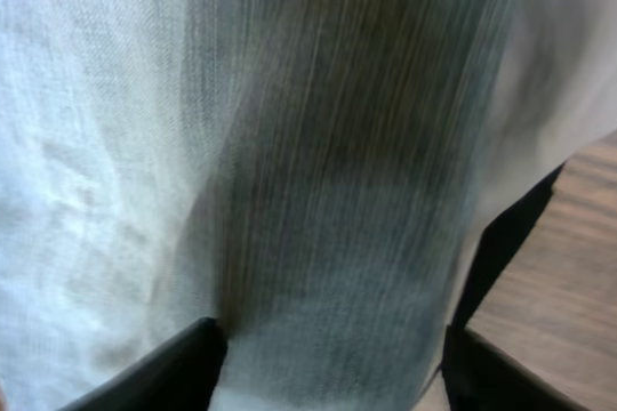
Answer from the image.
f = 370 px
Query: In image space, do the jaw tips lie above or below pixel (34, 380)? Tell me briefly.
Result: In the photo, the jaw tips are above pixel (34, 380).
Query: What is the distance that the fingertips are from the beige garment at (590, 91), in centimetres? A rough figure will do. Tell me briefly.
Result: 9 centimeters, roughly.
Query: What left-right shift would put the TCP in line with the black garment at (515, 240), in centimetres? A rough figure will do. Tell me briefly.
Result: 7 centimeters right.
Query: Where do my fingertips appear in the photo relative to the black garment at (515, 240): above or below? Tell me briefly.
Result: The fingertips appear below the black garment at (515, 240) in the photo.
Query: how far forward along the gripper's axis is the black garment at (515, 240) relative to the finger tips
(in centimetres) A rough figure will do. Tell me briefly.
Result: Around 5 centimeters to go.
